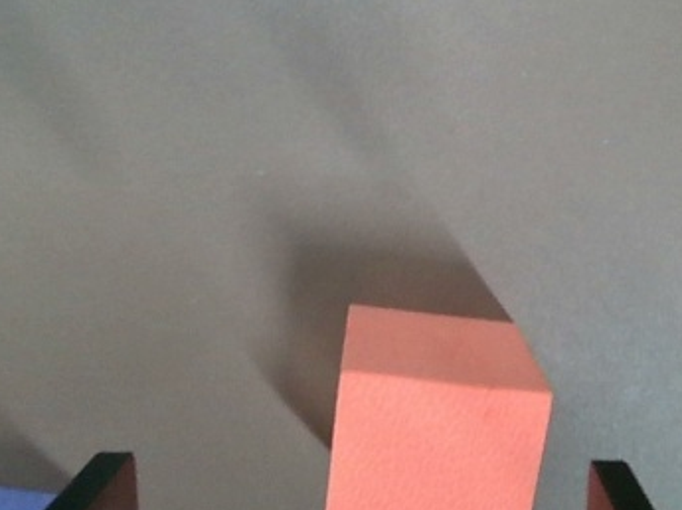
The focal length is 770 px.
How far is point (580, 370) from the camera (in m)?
0.279
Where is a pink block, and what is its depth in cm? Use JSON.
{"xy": [441, 408], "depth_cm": 21.3}
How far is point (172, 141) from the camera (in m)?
0.260
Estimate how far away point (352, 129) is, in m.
0.261
